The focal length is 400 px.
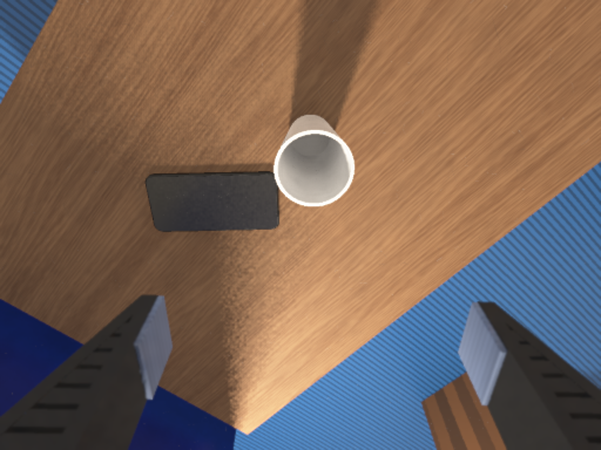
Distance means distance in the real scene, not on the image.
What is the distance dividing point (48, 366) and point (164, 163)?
0.376 m

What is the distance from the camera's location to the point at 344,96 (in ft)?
1.431

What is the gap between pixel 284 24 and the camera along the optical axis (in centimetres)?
40.3

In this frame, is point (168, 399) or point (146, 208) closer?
point (146, 208)

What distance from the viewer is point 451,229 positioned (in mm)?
512

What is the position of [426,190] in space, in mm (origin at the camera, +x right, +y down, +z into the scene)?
(154, -42, 487)

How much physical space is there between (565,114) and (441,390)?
1.339m

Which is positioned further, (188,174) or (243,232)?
(243,232)

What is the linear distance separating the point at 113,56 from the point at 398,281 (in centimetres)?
43.5

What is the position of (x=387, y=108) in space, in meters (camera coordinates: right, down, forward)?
(0.097, -0.129, 0.442)

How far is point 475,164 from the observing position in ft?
1.552

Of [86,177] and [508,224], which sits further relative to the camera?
[508,224]

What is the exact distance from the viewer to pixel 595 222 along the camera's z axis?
121.5 cm

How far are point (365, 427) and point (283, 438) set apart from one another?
34.4cm

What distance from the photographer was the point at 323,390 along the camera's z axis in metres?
1.538

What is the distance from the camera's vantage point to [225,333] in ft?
1.929

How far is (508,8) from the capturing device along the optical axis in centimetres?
39.9
